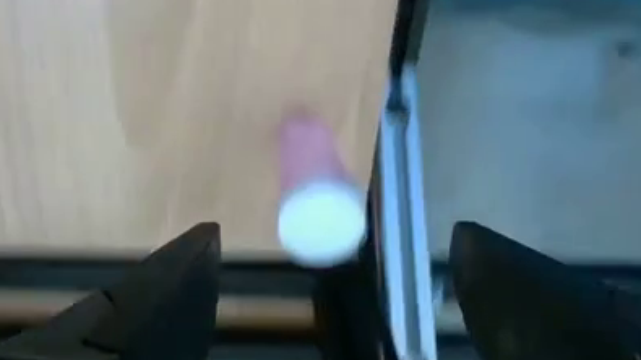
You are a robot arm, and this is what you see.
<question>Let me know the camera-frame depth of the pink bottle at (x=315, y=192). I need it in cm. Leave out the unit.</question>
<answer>15</answer>
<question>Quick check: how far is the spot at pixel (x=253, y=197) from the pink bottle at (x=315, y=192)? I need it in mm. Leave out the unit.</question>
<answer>75</answer>
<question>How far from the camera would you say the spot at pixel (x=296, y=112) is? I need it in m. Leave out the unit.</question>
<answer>0.21</answer>
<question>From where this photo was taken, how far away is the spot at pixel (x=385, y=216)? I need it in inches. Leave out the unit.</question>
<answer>9</answer>
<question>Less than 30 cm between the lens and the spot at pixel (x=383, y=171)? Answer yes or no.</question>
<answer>Yes</answer>
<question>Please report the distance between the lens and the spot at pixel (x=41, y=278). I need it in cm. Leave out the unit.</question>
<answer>23</answer>
